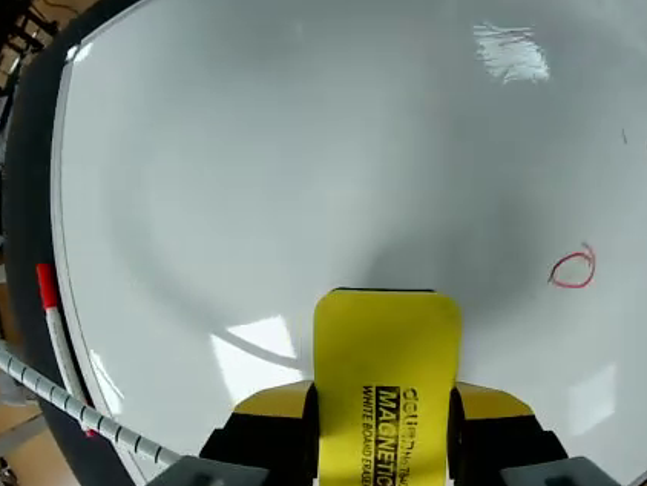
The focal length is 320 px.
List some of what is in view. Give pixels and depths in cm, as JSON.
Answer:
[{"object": "yellow eraser", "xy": [385, 400], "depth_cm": 9.2}]

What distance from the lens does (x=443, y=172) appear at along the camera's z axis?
16.9 centimetres

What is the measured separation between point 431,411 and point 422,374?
1.3cm

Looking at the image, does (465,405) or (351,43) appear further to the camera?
(351,43)

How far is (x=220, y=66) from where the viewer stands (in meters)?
0.19

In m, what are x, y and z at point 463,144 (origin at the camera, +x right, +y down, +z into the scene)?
(0.079, -0.058, 0.168)

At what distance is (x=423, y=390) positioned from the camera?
0.09 meters

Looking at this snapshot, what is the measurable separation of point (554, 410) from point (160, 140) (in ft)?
1.05

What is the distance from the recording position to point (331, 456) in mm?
93

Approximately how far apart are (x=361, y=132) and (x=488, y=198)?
8.2cm

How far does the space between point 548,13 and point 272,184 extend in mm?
255

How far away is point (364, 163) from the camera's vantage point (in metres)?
0.17

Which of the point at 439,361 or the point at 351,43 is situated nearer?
the point at 439,361

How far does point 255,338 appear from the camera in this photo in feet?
0.58

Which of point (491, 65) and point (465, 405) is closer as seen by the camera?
point (465, 405)

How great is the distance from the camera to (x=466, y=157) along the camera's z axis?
16.8 centimetres

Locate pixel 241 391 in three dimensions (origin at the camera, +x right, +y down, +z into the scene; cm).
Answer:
(-5.3, 8.8, 17.7)

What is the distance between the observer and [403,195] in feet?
0.56
